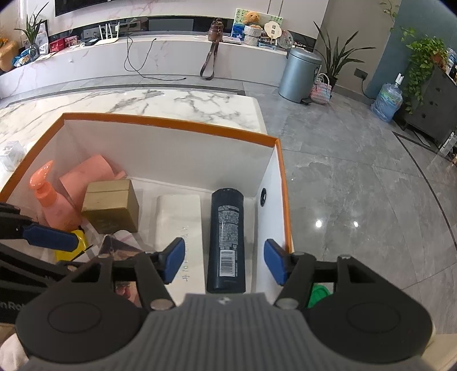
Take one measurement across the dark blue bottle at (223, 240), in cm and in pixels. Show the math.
Real span ≈ 3.8 cm
Opposite edges: (210, 240), (243, 240)
Span in pixels = 243 - 210 = 33 px
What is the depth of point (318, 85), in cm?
143.3
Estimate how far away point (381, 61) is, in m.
1.441
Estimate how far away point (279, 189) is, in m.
0.199
